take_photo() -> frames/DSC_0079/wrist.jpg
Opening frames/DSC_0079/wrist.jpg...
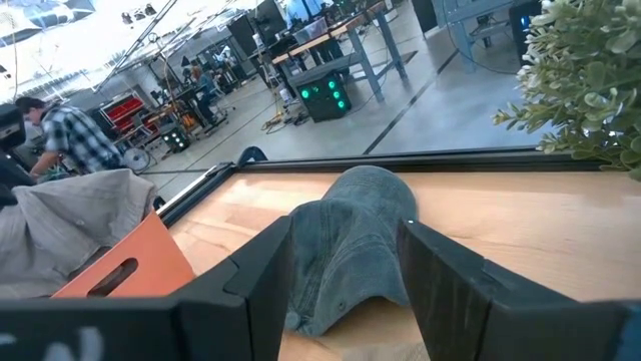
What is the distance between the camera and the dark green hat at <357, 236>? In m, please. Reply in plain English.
Depth: 0.28 m.
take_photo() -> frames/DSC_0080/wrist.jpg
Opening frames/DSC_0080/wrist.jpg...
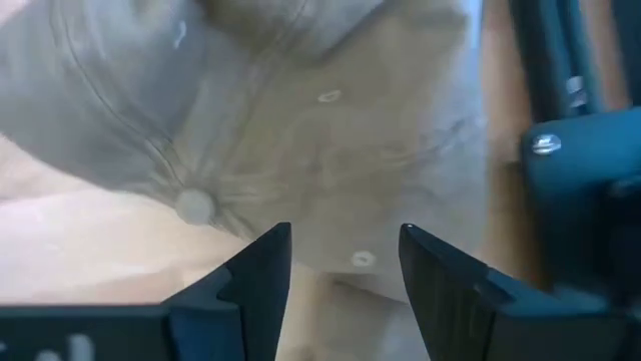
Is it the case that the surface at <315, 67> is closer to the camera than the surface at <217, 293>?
No.
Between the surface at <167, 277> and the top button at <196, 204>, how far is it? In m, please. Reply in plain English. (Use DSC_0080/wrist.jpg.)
It comes to 0.05 m.
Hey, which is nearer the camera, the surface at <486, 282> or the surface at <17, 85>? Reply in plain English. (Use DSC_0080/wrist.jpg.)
I'd say the surface at <486, 282>.
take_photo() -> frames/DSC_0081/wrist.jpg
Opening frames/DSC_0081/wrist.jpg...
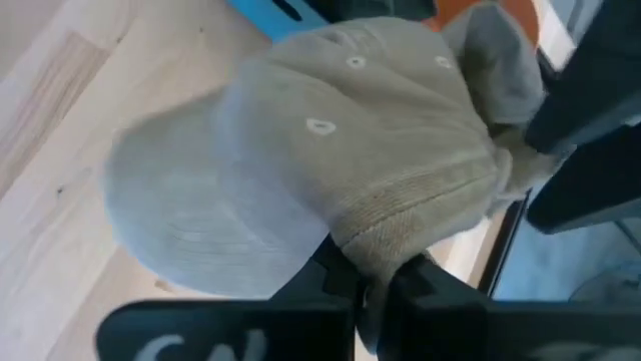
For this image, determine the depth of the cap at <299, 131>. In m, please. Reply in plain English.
About 0.10 m.
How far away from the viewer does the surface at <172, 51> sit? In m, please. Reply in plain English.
0.32 m or so.
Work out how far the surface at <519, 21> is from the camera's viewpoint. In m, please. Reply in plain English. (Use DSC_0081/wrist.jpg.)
It's 0.42 m away.
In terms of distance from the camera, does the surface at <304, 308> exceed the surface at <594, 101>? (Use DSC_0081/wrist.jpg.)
No.
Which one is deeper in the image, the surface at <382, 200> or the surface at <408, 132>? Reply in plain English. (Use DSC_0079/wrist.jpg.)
The surface at <408, 132> is deeper.
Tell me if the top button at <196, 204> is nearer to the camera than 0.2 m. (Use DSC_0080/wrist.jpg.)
Yes.
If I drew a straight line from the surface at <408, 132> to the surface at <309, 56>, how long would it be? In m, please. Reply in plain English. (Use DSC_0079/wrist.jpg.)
It comes to 1.66 m.
